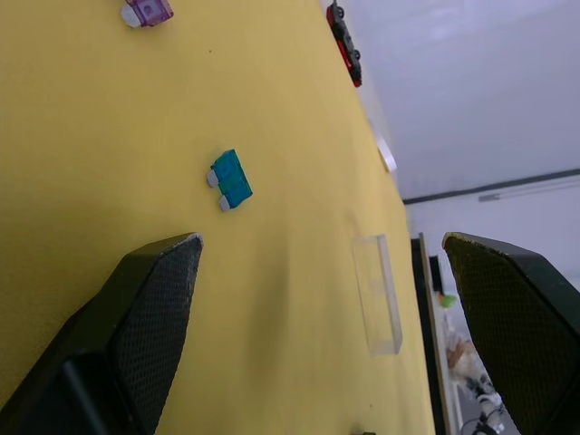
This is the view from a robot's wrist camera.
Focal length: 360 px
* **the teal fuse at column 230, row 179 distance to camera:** 12.3 cm
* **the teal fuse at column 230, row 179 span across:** 1.3 cm
